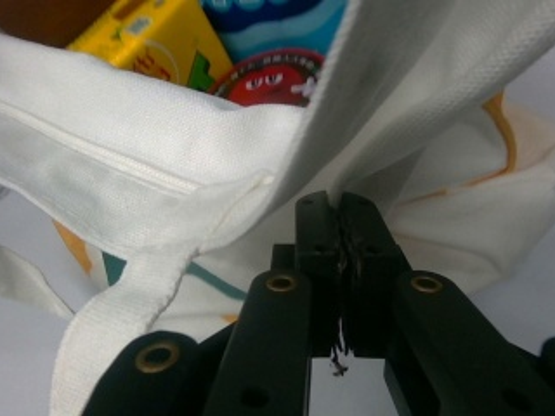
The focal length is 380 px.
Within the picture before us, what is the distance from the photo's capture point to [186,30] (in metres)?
0.158

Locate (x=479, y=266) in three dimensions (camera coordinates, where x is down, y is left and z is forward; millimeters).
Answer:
(27, -92, 167)

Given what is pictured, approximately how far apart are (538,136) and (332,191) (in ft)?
0.446

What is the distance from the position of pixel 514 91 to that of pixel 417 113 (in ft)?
0.526

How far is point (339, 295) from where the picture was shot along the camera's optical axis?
8.2cm

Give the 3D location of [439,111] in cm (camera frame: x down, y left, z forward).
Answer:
(-2.3, -3.9, 8.8)

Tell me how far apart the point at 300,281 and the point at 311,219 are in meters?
0.024

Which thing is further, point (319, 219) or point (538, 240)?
point (538, 240)

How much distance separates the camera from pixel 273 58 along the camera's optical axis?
0.170 m

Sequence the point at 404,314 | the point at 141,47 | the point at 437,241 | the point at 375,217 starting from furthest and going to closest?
the point at 437,241
the point at 141,47
the point at 375,217
the point at 404,314

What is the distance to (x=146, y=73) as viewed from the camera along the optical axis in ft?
0.495

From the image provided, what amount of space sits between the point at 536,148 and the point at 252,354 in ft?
0.612

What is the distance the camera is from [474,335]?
0.182ft

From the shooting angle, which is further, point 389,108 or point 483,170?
point 483,170

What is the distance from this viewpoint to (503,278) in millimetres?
165

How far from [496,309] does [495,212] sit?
0.044 meters

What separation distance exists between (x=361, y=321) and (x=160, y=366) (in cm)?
4.2

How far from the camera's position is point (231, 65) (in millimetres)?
183

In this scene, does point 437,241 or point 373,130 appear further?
point 437,241

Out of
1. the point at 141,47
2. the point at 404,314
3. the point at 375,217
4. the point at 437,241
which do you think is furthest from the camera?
the point at 437,241

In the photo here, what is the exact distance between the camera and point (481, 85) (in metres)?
0.082

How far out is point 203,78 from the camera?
17.4 cm

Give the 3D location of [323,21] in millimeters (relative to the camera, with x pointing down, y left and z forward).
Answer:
(-83, -21, 167)
